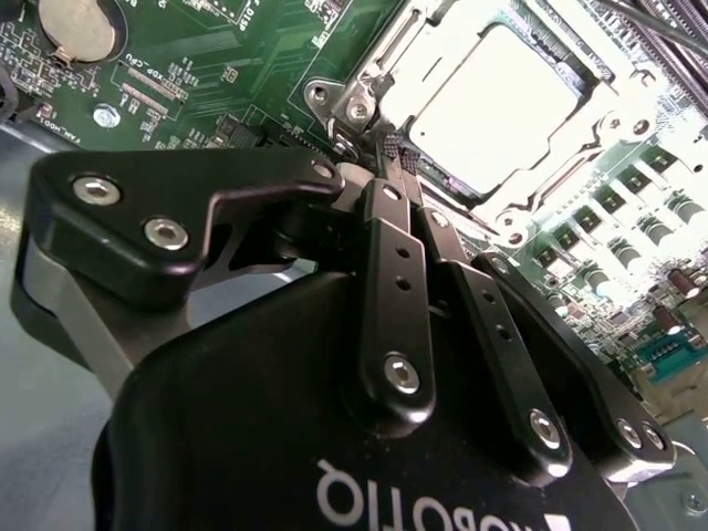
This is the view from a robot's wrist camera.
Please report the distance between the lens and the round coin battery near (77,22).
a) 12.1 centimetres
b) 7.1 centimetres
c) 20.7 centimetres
a
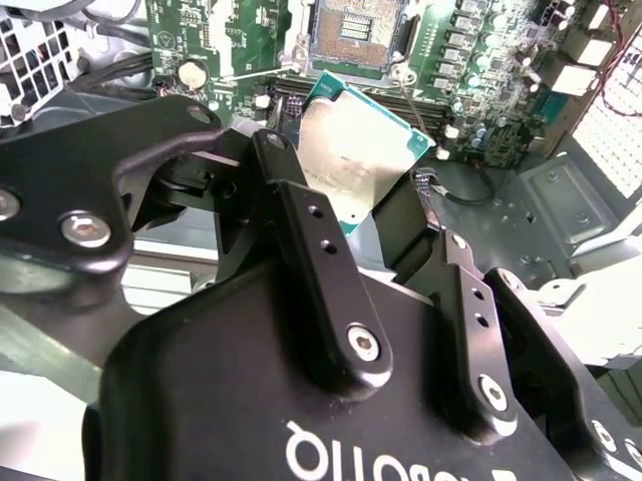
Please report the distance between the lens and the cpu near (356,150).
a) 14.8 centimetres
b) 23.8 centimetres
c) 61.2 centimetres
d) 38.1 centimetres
a
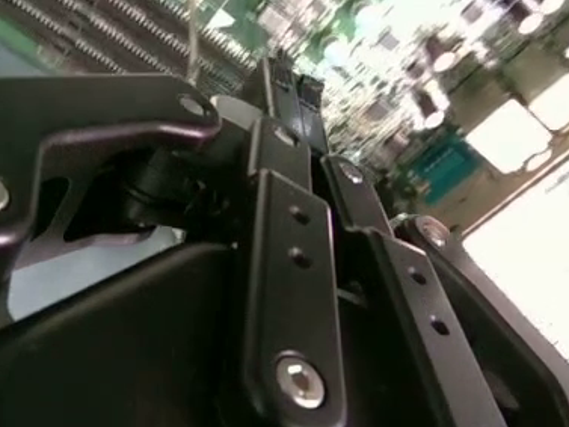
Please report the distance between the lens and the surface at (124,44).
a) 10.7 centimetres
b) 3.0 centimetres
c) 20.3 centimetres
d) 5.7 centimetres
c
